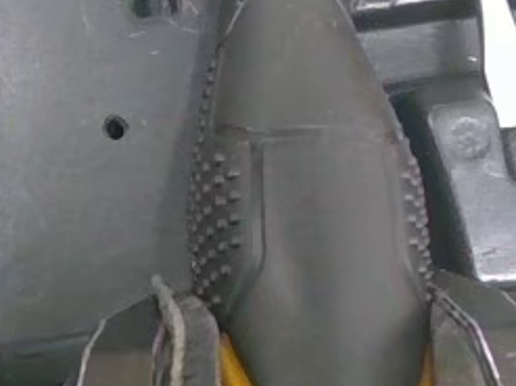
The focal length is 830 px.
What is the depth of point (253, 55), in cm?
9.7
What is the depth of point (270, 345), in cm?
8.3
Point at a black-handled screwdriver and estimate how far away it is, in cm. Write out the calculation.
Location: (301, 193)
Endpoints: (204, 115), (394, 113)
Span in the image = √((394 − 204)² + (115 − 113)²) = 190 px
True span ≈ 2.2 cm
Depth = focal length × true span ÷ span in the image = 830 × 2.2 ÷ 190 = 9.6 cm
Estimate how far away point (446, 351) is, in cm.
8.0
